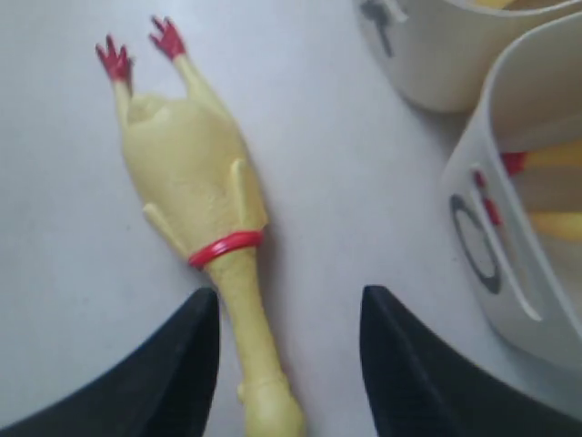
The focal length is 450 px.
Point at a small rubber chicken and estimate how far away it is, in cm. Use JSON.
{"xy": [193, 175], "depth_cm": 29.5}
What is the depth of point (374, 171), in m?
0.359
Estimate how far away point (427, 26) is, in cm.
25.1
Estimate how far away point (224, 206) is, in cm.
30.0
